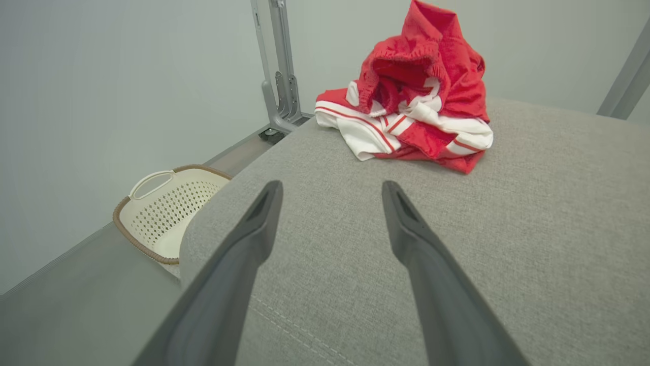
| distance camera to pixel (537, 328) | 0.155m. |
| pixel (126, 265) to pixel (399, 90) straight line | 0.738m. |
| pixel (399, 90) distance from viewpoint | 0.295m. |
| pixel (331, 16) camera depth | 0.804m. |
